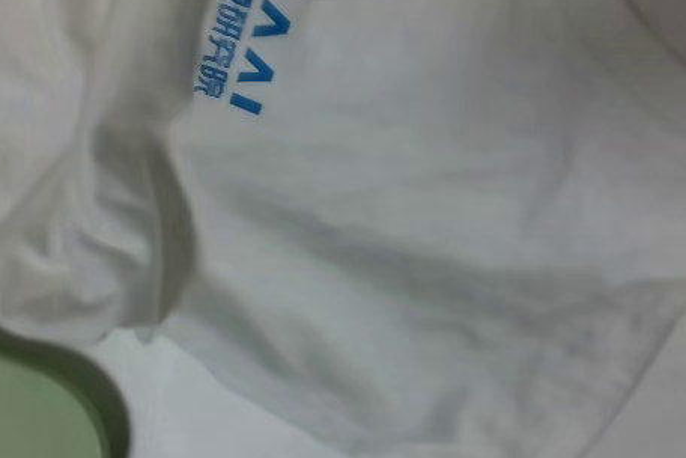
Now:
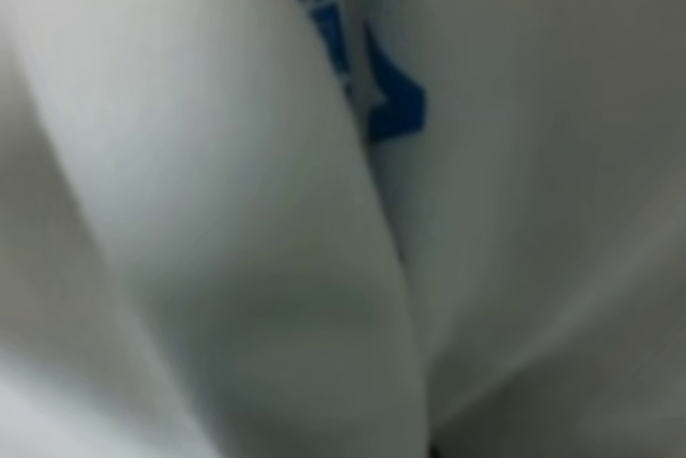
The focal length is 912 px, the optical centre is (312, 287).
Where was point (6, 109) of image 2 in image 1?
out of view
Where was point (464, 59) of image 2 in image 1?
[251, 12]
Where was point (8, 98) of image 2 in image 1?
out of view
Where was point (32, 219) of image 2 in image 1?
[93, 17]
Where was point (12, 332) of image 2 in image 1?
[66, 57]
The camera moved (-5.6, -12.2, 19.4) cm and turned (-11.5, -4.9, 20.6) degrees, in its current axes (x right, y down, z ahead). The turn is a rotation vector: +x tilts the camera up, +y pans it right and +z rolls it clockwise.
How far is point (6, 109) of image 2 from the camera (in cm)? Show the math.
Match in image 1: out of view, so can't triangulate
Depth by eye ≈ 11.3 cm
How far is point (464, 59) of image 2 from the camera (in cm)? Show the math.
Match in image 1: (251, 12)
Lens distortion: small
Without the rotation = (251, 12) rotated by (11.5, 4.9, -20.6) degrees = (192, -167)
Shift in x = 192 − 464 = -272 px
Pixels from centre = 192 − 312 = -120 px
Depth = (focal length × move right − pixels from centre × move ahead) ÷ shift = (912 × (-5.6) − (-120) × 19.4) ÷ (-272) = (-5107.2 − (-2328)) ÷ (-272) = -2779.2 ÷ (-272) = 10.2 cm
